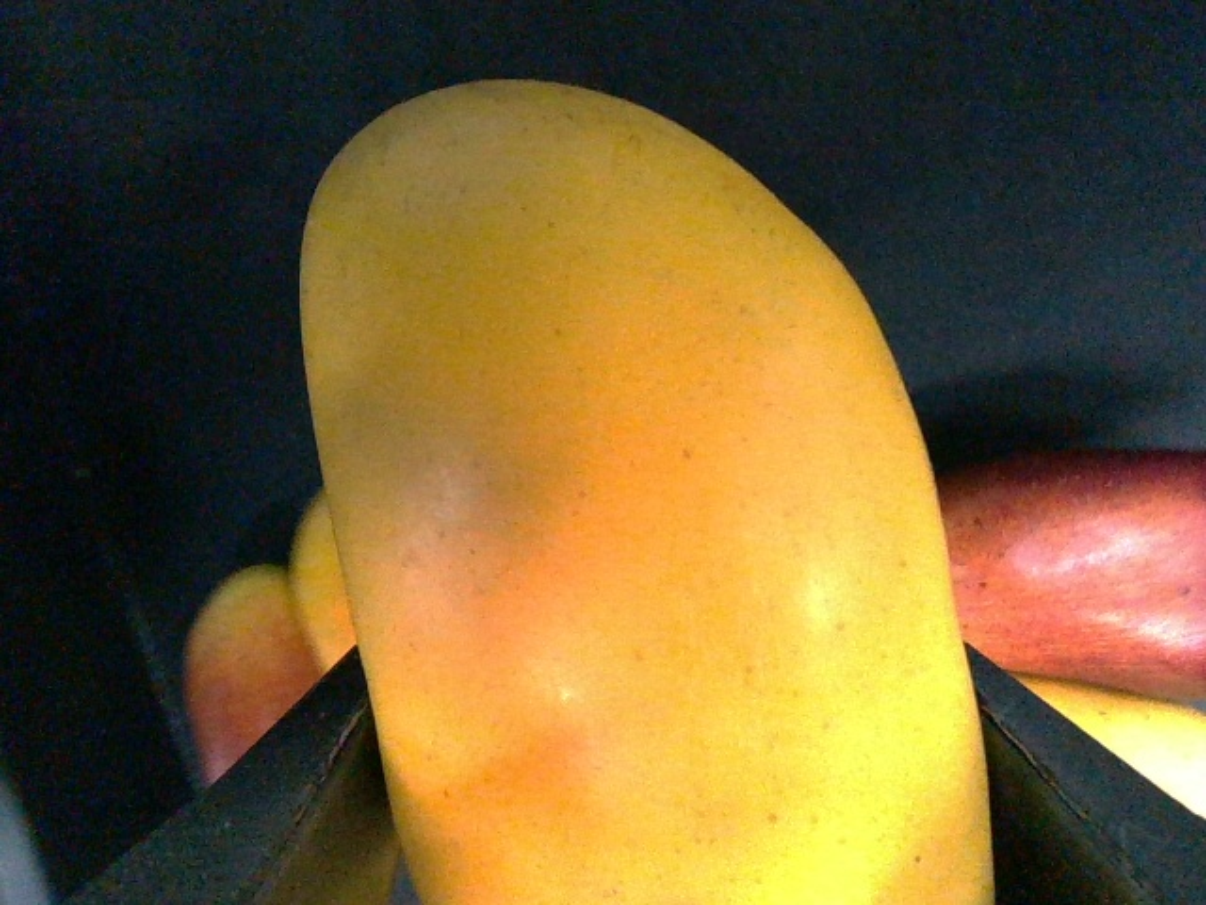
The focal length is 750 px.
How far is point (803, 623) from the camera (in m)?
0.06
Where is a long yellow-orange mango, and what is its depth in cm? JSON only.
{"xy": [622, 510], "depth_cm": 6.2}
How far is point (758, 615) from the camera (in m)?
0.06
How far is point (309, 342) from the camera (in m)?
0.07
